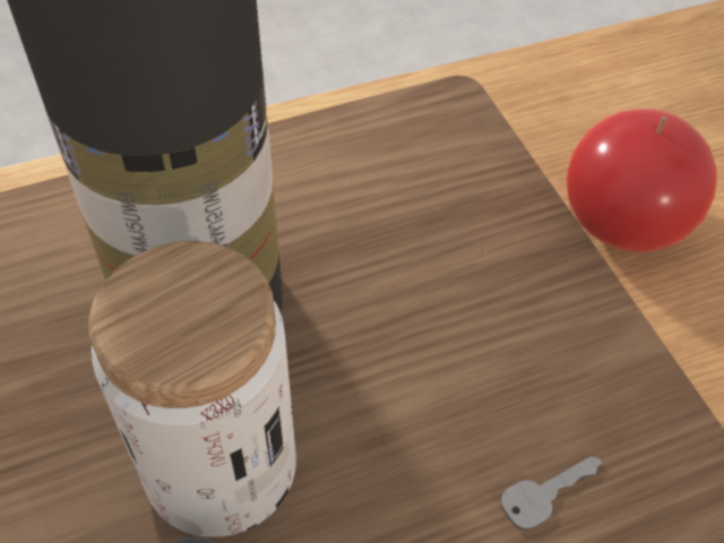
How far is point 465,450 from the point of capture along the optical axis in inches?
17.10

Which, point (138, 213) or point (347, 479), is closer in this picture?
point (138, 213)

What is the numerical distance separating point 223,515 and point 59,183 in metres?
0.250

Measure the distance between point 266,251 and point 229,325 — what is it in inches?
4.40

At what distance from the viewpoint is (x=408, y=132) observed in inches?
22.26

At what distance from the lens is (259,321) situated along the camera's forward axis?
317mm

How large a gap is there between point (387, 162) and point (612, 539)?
256 mm

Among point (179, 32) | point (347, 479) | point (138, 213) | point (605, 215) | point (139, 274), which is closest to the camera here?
point (179, 32)

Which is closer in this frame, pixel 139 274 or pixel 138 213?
pixel 139 274

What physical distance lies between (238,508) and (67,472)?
0.318 ft

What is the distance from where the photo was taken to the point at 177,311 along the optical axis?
31.9 cm

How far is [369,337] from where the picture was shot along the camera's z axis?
47.2 centimetres

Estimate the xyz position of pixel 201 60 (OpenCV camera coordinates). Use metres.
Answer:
(-0.056, -0.073, 0.311)

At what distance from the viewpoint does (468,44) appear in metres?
1.980

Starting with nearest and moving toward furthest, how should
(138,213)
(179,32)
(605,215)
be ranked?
1. (179,32)
2. (138,213)
3. (605,215)

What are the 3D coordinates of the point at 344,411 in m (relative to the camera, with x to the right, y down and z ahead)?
(-0.009, 0.070, 0.446)

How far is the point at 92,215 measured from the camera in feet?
1.245

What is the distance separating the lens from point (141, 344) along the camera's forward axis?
0.311 metres

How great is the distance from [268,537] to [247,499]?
0.038m

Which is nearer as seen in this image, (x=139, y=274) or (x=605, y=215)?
(x=139, y=274)

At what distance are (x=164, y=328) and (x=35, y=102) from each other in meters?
1.683

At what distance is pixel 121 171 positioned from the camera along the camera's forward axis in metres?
0.343

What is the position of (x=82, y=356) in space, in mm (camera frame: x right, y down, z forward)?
(-145, 44, 462)
